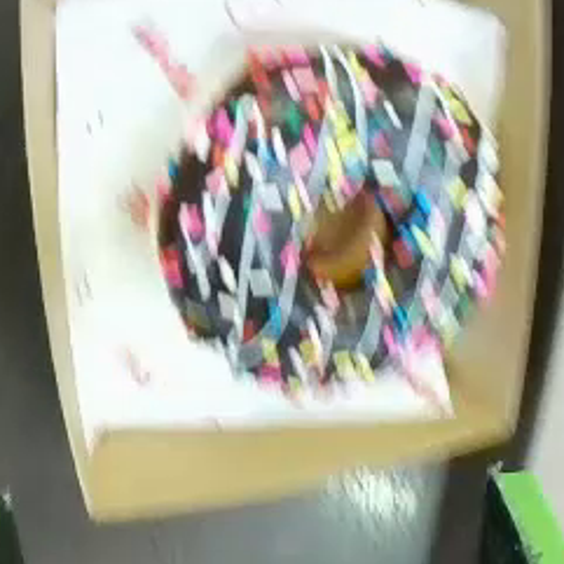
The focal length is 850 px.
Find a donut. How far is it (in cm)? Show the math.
Pixel: (328, 214)
Opposite edges: (314, 39), (341, 382)
Size in pixels = sqrt((341 - 314)^2 + (382 - 39)^2) = 344 px
True size: about 8.7 cm
Distance = focal length * true size / size in pixels = 850 * 8.7 / 344 = 21.5 cm
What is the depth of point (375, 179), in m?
0.203
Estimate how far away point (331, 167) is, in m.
0.199
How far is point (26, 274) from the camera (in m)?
0.233
